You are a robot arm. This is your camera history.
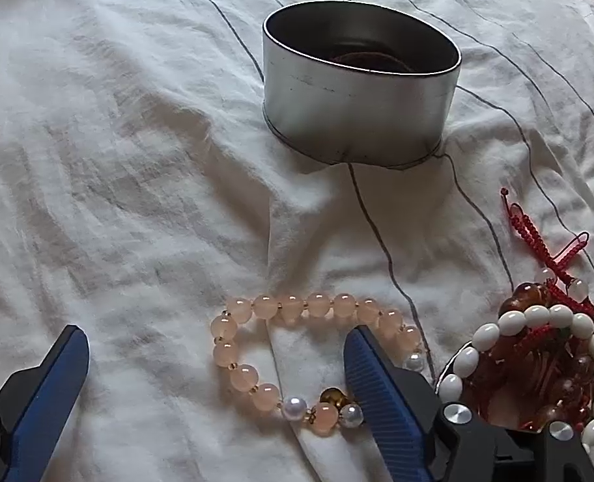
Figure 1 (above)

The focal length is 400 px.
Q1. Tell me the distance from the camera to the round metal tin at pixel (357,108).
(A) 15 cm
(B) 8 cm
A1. A

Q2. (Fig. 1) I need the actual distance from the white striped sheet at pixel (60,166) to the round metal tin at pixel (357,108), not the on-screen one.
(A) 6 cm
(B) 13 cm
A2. B

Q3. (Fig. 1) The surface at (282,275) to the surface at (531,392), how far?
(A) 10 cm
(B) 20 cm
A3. A

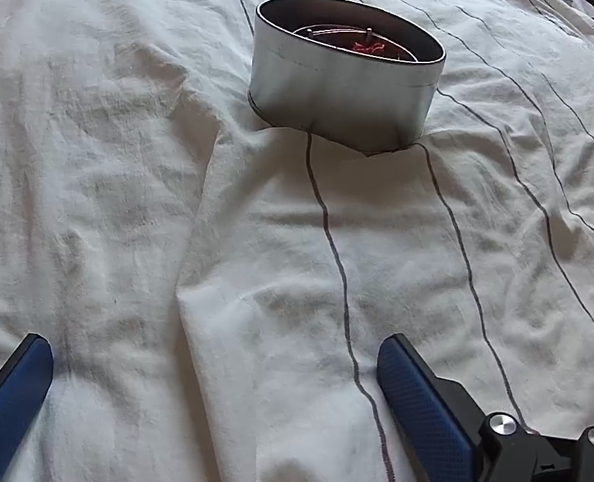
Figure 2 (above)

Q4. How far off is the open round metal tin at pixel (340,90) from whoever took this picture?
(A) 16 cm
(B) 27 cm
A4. A

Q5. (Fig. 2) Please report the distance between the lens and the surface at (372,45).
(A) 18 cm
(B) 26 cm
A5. A

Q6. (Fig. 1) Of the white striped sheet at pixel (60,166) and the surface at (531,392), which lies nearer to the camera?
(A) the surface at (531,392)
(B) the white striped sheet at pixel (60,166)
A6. A

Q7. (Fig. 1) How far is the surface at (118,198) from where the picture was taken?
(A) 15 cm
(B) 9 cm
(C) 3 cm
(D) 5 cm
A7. A

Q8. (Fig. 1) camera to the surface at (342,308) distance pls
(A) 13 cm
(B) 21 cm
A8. A

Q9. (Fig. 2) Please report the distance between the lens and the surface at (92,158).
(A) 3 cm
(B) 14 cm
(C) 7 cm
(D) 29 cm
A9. B

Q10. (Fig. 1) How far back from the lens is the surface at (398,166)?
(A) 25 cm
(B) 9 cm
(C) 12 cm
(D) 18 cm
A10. D

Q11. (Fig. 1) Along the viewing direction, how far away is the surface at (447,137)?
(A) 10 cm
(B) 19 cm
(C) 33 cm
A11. B

